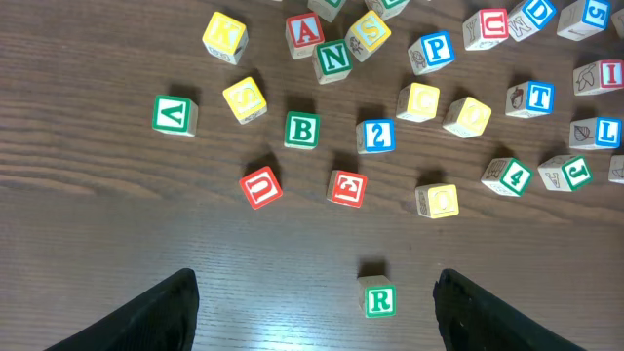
Query: Say whether the yellow cube at (244, 97) is less than 300 millimeters from the pincer tips.
Result: Yes.
Query: my fingertips and the red-lettered cube at (258, 184): how far apart (mm)?
Result: 199 millimeters.
